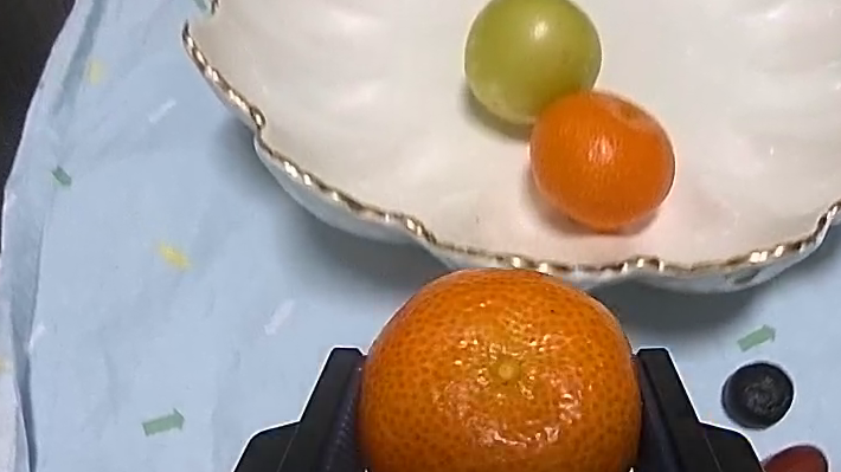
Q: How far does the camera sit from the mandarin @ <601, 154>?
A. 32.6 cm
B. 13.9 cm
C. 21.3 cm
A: C. 21.3 cm
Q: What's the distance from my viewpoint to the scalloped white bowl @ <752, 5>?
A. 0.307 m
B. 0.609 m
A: A. 0.307 m
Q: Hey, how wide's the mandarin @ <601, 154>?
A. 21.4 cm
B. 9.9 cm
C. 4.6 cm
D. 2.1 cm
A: C. 4.6 cm
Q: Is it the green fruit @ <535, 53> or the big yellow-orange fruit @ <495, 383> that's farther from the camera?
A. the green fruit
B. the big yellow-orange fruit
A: A. the green fruit
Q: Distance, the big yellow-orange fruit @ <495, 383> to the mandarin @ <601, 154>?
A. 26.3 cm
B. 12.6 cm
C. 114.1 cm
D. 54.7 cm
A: B. 12.6 cm
